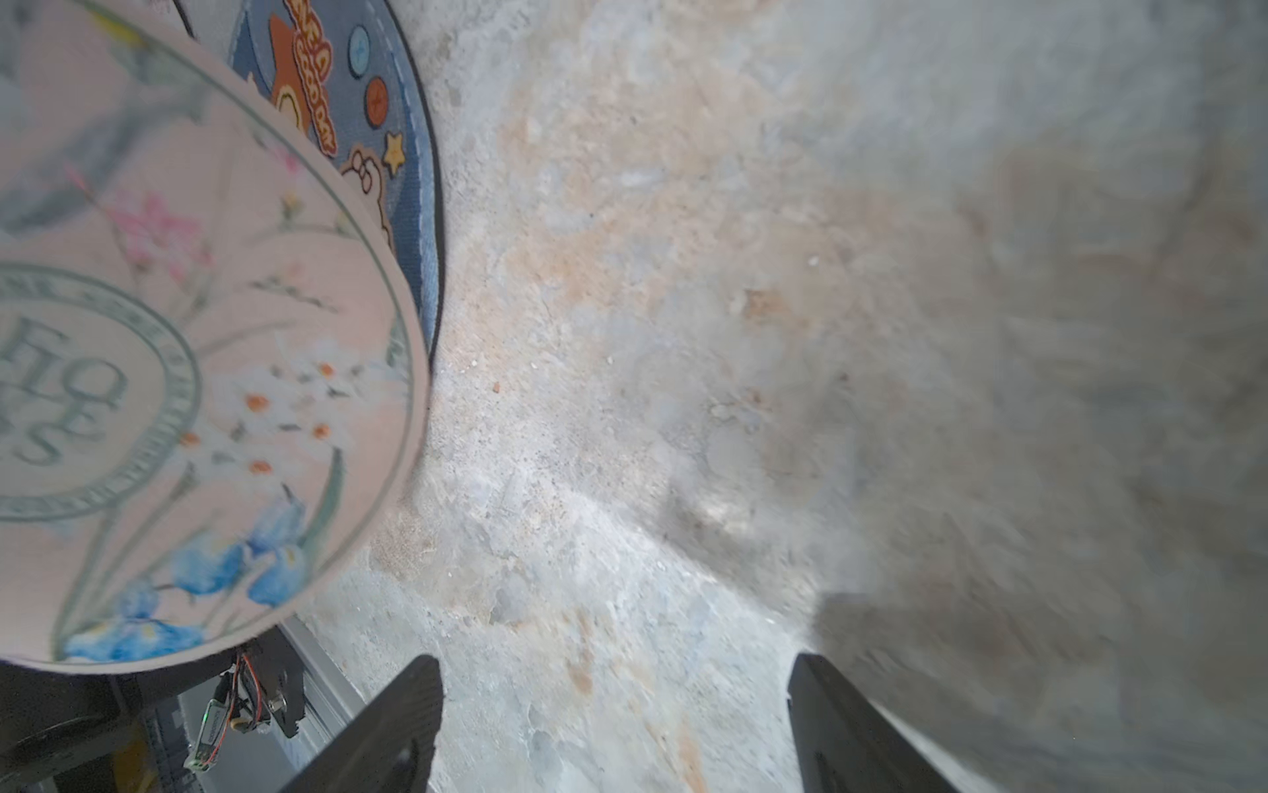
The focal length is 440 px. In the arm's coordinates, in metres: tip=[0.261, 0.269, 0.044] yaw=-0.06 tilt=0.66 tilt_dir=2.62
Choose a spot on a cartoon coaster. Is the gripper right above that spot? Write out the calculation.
Cartoon coaster: at (319, 53)
Spot straight below the gripper: (685, 596)
Gap right in the picture ≈ -0.155 m
Gap up in the picture ≈ 0.161 m
Picture right, in the arm's axes = (cos(yaw), sin(yaw)) = (cos(-0.06), sin(-0.06)) = (0.998, -0.060)
Picture up, in the arm's axes = (-sin(yaw), cos(yaw)) = (0.060, 0.998)
Move = gap right × picture right + gap up × picture up = -0.155 × (0.998, -0.060) + 0.161 × (0.060, 0.998) = (-0.145, 0.170) m
New position = tip + move = (0.261, 0.269) + (-0.145, 0.170) = (0.116, 0.439) m
Length of the move = √((-0.145)² + 0.170²) = 0.223 m
Lined up (within 0.02 m)? 0.223 ≥ 0.02, so no
